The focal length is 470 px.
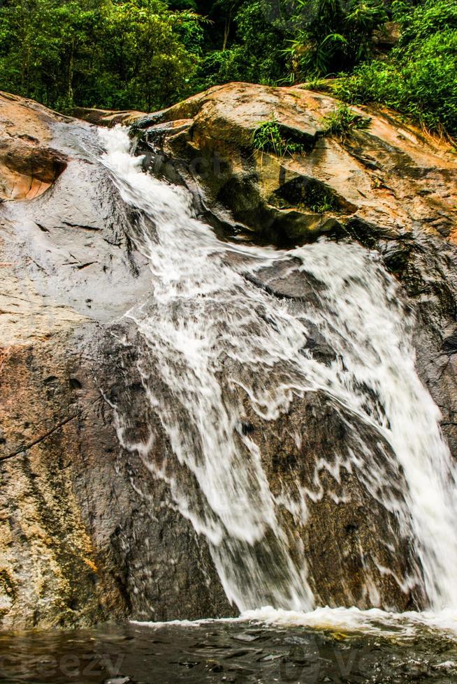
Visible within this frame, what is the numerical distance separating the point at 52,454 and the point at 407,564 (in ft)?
10.1

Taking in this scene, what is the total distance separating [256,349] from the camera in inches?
205

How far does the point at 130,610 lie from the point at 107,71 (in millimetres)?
14094

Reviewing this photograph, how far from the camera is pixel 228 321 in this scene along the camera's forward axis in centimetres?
548

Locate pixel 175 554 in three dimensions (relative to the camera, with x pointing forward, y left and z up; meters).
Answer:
(3.56, 0.40, -1.60)

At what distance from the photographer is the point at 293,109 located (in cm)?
836

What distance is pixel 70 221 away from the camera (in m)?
6.09

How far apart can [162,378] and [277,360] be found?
1309mm

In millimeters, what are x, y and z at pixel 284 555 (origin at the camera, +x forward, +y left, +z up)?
(3871, -454, -1744)

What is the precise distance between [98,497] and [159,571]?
0.70m

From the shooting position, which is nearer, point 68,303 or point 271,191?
point 68,303

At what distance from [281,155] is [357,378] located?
13.5 feet

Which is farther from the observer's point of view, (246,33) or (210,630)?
(246,33)

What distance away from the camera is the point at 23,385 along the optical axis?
3805 mm

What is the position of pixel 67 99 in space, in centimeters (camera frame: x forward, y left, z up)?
(1266, 430, 649)

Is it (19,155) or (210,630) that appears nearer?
(210,630)

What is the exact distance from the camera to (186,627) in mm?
3125

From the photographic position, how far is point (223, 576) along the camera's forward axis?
363cm

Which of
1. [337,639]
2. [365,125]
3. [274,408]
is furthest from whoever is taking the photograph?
[365,125]

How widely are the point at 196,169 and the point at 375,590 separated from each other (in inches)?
276

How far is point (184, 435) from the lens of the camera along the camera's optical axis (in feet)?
13.9

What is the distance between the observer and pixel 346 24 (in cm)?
1017

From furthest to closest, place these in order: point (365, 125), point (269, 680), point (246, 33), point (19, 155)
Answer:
point (246, 33) → point (365, 125) → point (19, 155) → point (269, 680)
